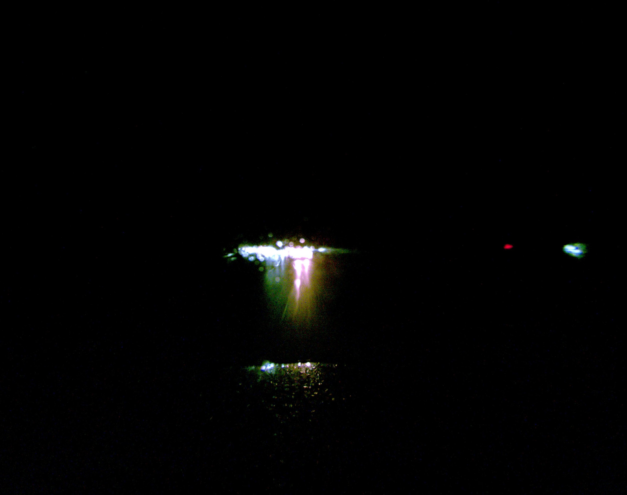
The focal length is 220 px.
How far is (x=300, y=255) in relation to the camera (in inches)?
1228

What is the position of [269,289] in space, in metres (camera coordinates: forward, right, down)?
(9.29, -1.91, 1.67)

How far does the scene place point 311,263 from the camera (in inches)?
894

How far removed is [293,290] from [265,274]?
6641mm

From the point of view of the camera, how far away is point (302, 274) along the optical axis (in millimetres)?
13914

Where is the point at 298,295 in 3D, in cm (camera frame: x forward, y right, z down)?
(776, -57, 161)

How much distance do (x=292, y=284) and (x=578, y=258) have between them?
22617 mm

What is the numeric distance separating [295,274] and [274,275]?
4.34 feet

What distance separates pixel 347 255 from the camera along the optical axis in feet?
110

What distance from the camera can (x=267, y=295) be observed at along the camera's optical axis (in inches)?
317

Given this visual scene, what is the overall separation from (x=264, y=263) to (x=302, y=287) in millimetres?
15441

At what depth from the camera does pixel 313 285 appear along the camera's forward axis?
967cm

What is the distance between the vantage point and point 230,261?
71.0 feet

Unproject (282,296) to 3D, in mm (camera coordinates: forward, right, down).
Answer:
(7884, -1161, 1652)

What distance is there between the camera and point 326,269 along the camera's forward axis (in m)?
15.9

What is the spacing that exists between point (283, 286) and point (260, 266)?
11223mm

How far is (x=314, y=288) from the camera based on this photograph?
9.00m
